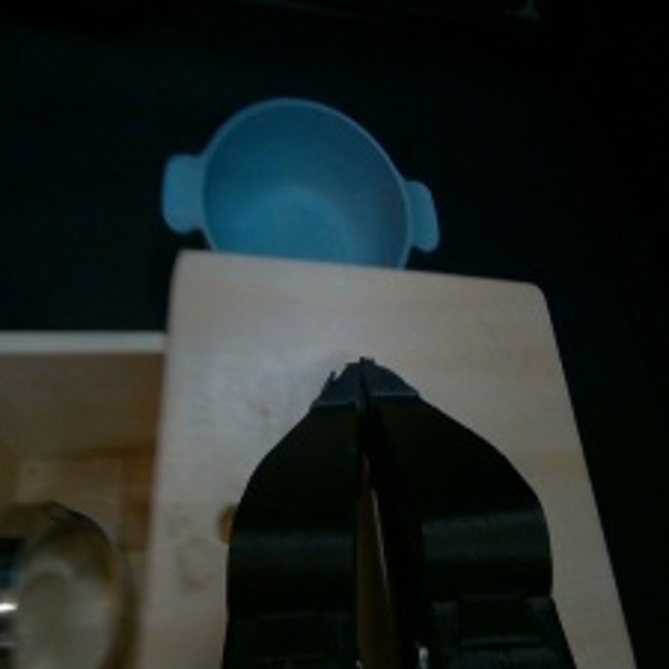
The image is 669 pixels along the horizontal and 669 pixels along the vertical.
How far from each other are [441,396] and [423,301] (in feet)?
0.099

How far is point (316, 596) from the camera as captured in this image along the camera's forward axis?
70 mm

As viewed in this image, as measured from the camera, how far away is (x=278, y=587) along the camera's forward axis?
0.070m

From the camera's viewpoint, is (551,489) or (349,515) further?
(551,489)

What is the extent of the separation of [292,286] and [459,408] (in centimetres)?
7.0

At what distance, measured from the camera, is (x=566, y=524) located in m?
0.162

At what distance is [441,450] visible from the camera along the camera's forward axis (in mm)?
90

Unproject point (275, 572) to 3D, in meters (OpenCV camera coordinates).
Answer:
(-0.009, 0.027, 0.070)

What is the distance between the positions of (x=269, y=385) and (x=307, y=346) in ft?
0.059

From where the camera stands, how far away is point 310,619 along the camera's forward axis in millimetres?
70

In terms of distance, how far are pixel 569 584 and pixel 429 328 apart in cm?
8.1

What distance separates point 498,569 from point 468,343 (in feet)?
0.380

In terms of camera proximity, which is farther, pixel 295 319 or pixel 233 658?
pixel 295 319

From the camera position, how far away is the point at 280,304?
0.560ft

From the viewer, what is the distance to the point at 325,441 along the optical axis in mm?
95

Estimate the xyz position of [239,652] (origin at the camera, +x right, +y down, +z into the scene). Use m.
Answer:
(-0.014, 0.035, 0.067)

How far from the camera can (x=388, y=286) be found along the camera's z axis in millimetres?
183

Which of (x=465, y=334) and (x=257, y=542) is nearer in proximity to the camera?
(x=257, y=542)

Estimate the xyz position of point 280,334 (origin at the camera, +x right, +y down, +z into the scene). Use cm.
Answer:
(-1.9, 0.0, 16.6)

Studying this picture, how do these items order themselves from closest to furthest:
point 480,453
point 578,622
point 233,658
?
1. point 233,658
2. point 480,453
3. point 578,622

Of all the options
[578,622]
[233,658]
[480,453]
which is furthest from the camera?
[578,622]

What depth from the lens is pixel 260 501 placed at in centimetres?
7.7
